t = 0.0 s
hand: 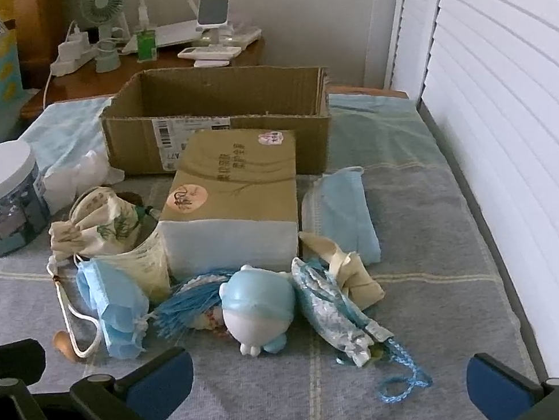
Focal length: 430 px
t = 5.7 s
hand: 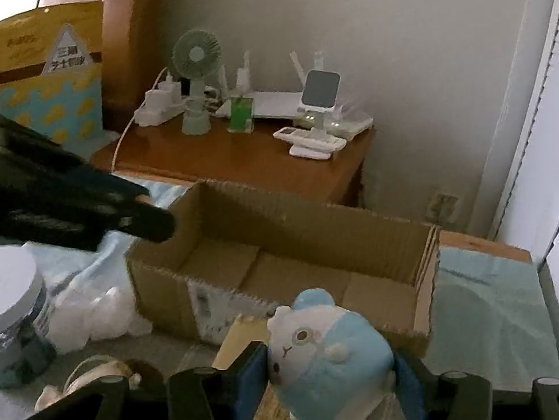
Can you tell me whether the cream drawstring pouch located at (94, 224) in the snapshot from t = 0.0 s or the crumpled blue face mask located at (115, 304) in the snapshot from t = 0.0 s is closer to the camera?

the crumpled blue face mask

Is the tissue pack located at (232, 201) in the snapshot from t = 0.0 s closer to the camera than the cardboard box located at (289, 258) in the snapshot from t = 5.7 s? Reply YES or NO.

YES

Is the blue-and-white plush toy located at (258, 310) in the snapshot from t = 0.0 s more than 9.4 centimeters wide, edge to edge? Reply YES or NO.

NO

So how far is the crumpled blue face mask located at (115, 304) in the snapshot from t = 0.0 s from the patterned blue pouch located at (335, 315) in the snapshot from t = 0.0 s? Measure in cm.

roughly 13.5 centimeters

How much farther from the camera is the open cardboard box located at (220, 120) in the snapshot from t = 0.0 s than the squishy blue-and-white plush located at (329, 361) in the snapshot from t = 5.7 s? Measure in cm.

23.7 centimeters

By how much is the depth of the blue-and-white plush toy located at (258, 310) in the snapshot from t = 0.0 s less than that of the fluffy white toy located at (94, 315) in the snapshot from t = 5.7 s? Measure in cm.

4.5 centimeters

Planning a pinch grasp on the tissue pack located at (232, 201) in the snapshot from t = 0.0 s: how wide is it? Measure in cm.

roughly 9.4 centimeters

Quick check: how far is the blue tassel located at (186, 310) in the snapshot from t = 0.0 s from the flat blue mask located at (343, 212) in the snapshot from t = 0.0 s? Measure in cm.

roughly 14.2 centimeters

